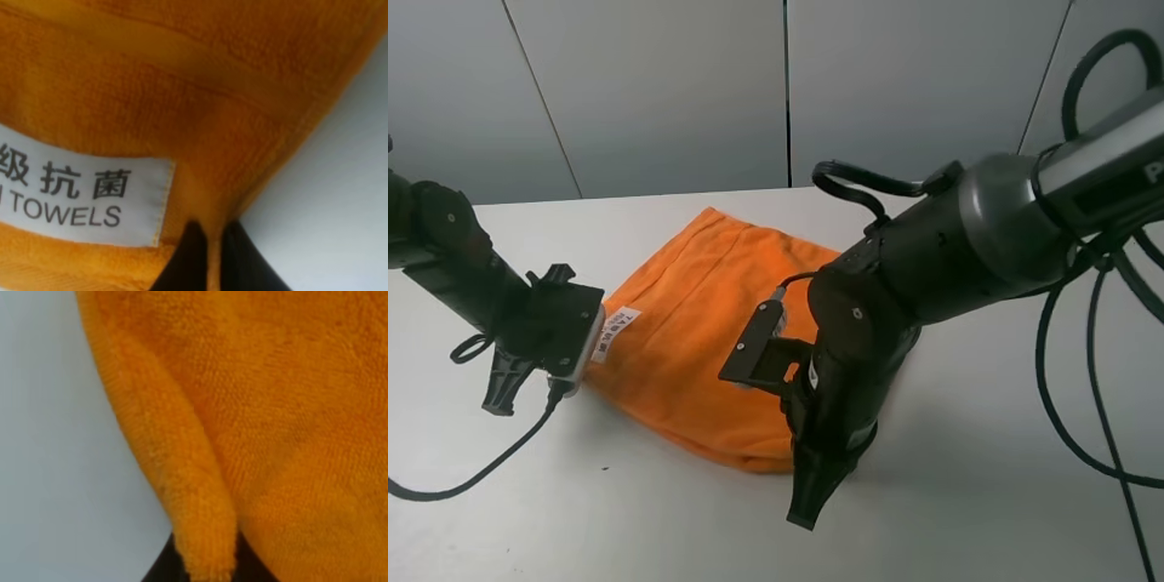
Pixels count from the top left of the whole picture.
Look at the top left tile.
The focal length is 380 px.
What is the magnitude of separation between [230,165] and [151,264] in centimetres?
3.9

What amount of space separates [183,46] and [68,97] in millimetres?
30

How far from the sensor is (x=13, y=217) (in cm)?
10.4

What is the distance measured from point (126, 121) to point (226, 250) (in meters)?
0.046

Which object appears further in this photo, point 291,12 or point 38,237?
point 38,237

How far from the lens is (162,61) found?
86mm

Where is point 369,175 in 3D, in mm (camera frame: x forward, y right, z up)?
(104, 48, -8)

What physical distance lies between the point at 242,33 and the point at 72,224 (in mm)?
67

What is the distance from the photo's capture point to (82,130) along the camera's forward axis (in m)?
0.092

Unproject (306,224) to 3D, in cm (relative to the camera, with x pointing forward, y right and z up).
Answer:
(11.0, 3.3, -2.3)

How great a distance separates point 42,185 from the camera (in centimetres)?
9.8

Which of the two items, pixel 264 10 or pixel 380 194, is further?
pixel 380 194

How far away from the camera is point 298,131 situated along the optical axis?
0.305ft

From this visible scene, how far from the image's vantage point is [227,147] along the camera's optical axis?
0.093 m

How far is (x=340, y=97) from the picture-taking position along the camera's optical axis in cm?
9.4

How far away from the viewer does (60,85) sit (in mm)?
90

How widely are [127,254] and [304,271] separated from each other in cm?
5.3

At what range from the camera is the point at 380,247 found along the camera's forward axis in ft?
0.360

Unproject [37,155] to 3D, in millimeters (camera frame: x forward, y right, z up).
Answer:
(95, -39, -2)

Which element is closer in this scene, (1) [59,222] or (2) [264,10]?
(2) [264,10]

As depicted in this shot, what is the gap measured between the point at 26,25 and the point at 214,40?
0.142 ft
